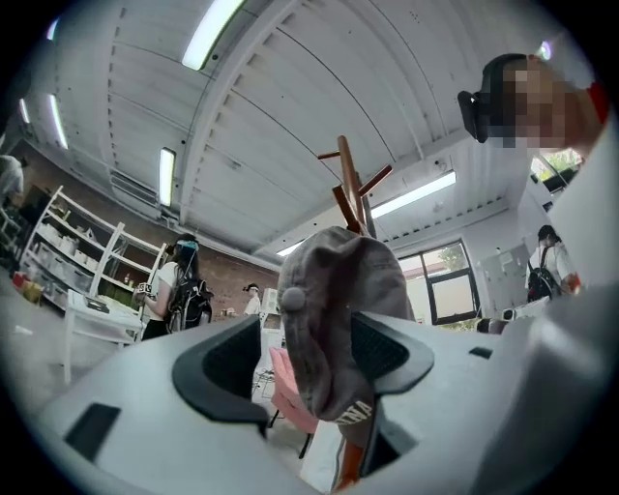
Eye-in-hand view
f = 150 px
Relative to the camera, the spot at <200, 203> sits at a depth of 2.21 meters.
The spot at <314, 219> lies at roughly 2.18 meters from the camera.
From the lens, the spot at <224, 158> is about 1.49 meters away.
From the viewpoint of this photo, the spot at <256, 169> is 1.66 meters away.
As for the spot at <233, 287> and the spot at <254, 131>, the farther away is the spot at <233, 287>.
